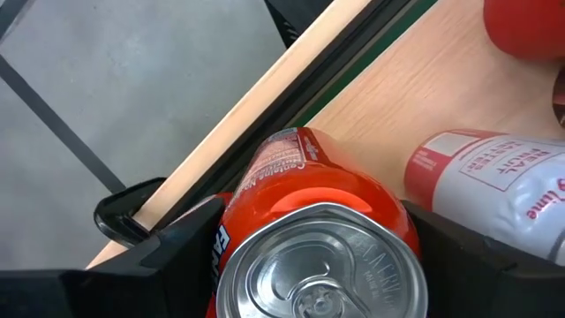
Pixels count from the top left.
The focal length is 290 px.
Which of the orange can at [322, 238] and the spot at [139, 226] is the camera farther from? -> the spot at [139, 226]
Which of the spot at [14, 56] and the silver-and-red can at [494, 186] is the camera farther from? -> the spot at [14, 56]
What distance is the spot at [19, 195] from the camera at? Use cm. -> roughly 131.4 centimetres
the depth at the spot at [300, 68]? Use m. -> roughly 0.224 metres
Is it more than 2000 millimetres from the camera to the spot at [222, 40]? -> no
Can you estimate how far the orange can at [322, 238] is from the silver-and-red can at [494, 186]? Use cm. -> roughly 7.1 centimetres
